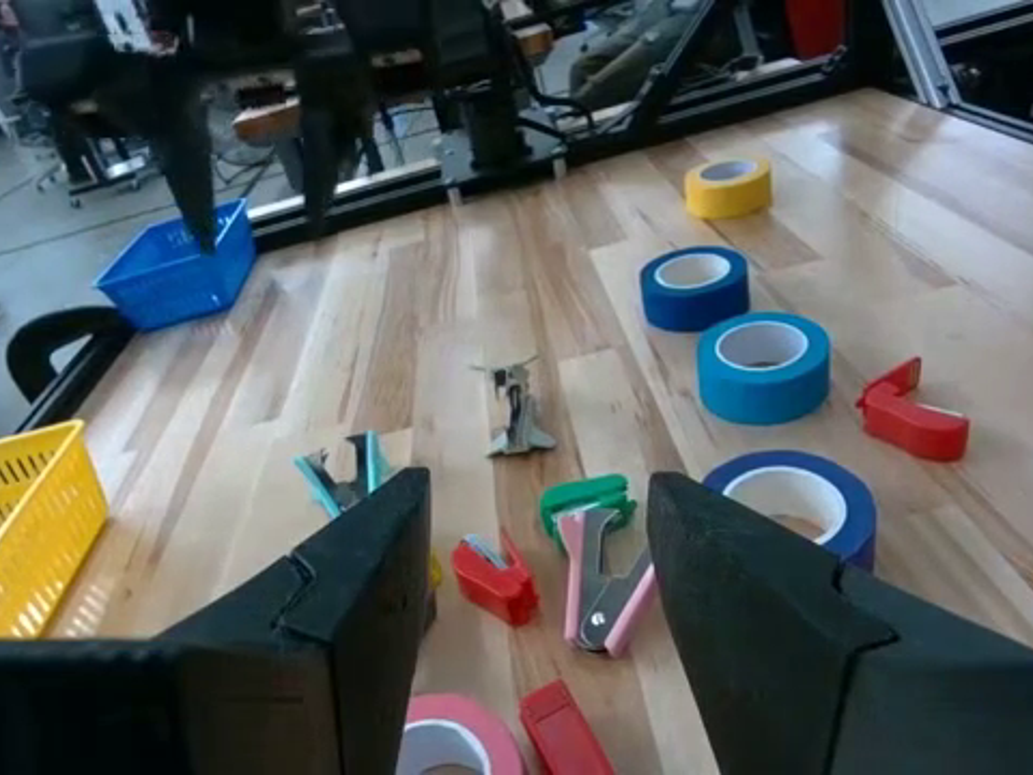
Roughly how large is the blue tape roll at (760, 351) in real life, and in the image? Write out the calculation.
Real size ~ 5.8 cm
Edge pixels: (698, 368), (827, 368)
Apparent size = 827 - 698 = 129 px
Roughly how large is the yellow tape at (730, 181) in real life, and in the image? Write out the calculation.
Real size ~ 5.9 cm
Edge pixels: (685, 192), (768, 183)
Apparent size = sqrt((768 - 685)**2 + (192 - 183)**2) = 83 px
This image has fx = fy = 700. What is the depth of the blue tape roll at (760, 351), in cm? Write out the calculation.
Depth = focal length * real size / apparent size = 700 * 5.8 / 129 = 31.5 cm
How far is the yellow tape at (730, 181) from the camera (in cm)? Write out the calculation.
Depth = focal length * real size / apparent size = 700 * 5.9 / 83 = 49.8 cm
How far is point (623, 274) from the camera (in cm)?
48.6
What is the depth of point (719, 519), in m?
0.086
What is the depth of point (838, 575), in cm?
7.1
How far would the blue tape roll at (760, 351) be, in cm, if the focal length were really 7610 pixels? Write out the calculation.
Depth = focal length * real size / apparent size = 7610 * 5.8 / 129 = 342.2 cm
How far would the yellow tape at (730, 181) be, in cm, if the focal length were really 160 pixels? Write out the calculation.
Depth = focal length * real size / apparent size = 160 * 5.9 / 83 = 11.4 cm
